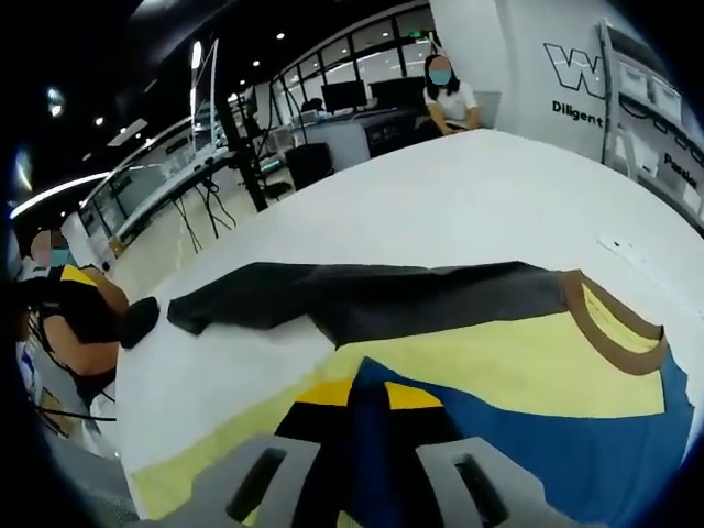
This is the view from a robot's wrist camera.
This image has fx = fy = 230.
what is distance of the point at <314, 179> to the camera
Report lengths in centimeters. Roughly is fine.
227 cm
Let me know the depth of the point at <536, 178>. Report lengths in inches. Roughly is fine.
12 in
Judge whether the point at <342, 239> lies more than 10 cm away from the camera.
yes
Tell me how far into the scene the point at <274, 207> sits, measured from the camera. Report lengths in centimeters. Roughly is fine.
37 cm
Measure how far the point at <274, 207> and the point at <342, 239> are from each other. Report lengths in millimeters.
195 mm
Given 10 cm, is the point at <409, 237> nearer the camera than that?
no
